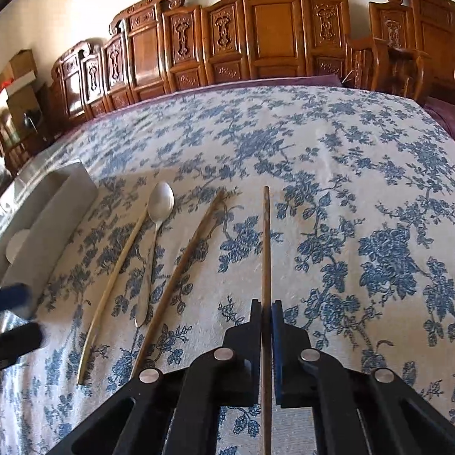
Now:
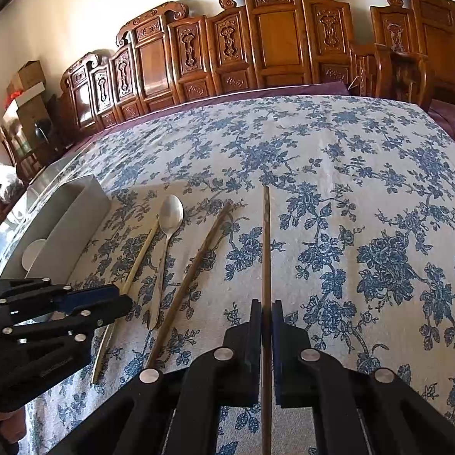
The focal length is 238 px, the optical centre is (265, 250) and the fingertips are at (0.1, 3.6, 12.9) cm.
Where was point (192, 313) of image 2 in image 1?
[184, 307]
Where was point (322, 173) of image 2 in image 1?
[320, 162]
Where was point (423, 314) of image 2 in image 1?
[427, 309]
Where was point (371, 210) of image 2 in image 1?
[371, 201]
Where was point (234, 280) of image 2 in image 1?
[229, 272]
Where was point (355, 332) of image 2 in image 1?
[359, 327]
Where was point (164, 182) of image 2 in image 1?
[154, 169]
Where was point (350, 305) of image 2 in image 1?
[353, 299]
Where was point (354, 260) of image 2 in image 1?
[356, 252]
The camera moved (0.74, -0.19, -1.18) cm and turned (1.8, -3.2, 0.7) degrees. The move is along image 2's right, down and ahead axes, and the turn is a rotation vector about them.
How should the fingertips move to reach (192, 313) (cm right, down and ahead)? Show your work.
In image 1: (184, 307)
Lens distortion: small
With the camera's turn undone = (184, 307) rotated by (-1.8, 3.2, -0.7) degrees = (199, 315)
Shift in x = 199 - 192 = 7 px, too small to triangulate
Depth by eye ≈ 17.0 cm
Right of the camera ≈ -5.5 cm
Down from the camera ≈ 4.8 cm
Offset = (right, down, depth) - fingertips = (-5.5, 4.8, 17.0) - (0.1, 3.6, 12.9) = (-5.6, 1.2, 4.1) cm
Would closing now pinch that exact spot? no
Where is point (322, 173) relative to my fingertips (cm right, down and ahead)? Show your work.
In image 1: (320, 162)
Lens distortion: small
With the camera's turn undone = (320, 162) rotated by (-1.8, 3.2, -0.7) degrees = (332, 168)
Shift in x = 332 - 322 = 10 px
Pixels from centre = 332 - 265 = 67 px
Depth = (focal length * move right - pixels from centre * move ahead) / shift = (238 * 0.74 - 67 * (-1.18)) / 10 = (176.12 - (-79.06)) / 10 = 255.18 / 10 = 25.5 cm
Right of the camera ≈ 6.4 cm
Down from the camera ≈ -8.7 cm
Offset = (right, down, depth) - fingertips = (6.4, -8.7, 25.5) - (0.1, 3.6, 12.9) = (6.3, -12.3, 12.6) cm
Would closing now pinch that exact spot? no
